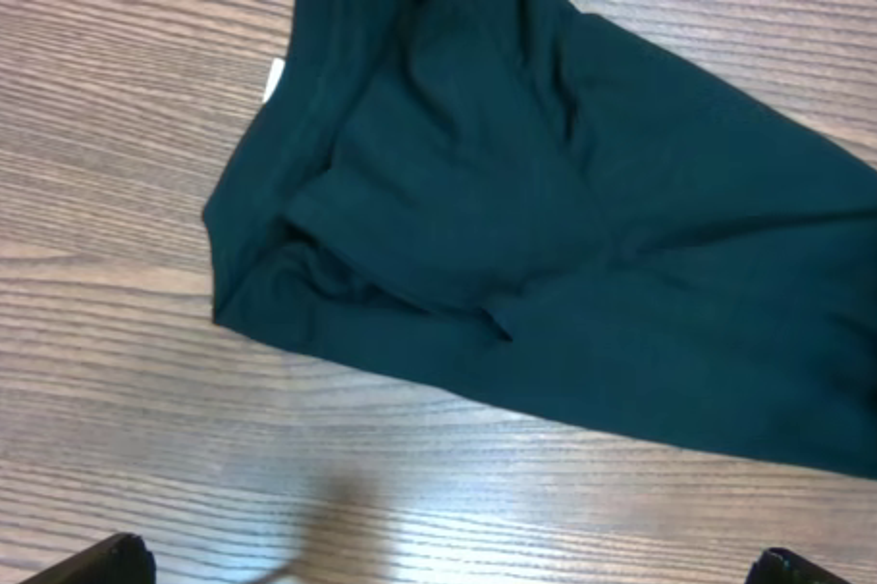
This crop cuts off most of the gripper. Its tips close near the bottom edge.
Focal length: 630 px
what correction lines the end effector up with the small white label at [278, 64]? horizontal and vertical
Answer in centimetres. -> Left 9.9 centimeters / up 6.1 centimeters.
you're the gripper. is the black fabric at [531, 224] less than 40 centimeters from your fingertips? Yes or no? -> Yes.
How much further along its pointing direction must the tool tip go to reach the level of the small white label at [278, 64] in centimetres? -> About 31.4 centimeters.
